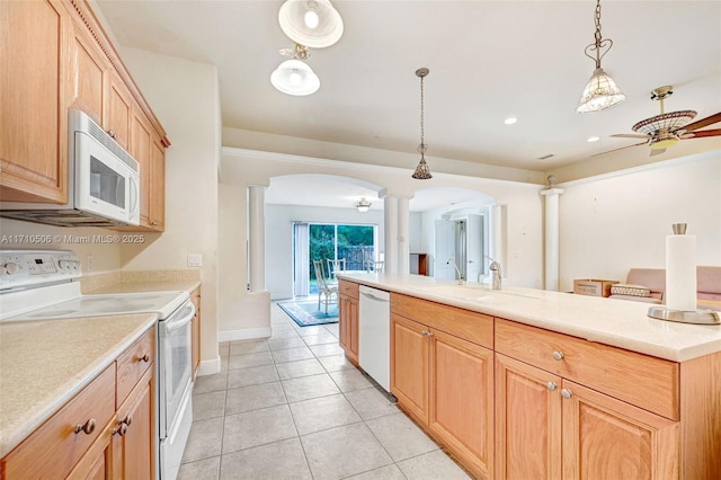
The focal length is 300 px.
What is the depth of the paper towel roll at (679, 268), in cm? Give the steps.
Endpoints: (681, 234), (681, 310)
Physical span ≈ 26.4 cm
Apparent span = 310 - 234 = 76 px
Distance from the camera = focal length × physical span / apparent span = 300 × 26.4 / 76 = 104.2 cm
